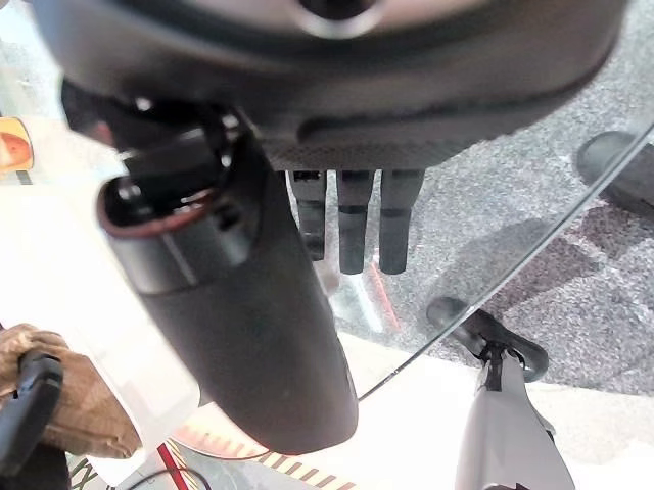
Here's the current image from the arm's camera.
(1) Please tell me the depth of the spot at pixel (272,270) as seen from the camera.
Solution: 67 millimeters.
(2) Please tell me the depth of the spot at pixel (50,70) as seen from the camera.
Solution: 345 millimeters.
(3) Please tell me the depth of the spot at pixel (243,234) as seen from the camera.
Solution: 61 millimeters.
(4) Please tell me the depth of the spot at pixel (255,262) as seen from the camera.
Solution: 65 millimeters.
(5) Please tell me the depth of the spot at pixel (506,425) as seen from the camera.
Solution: 317 millimeters.
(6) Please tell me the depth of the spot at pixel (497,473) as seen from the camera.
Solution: 262 millimeters.
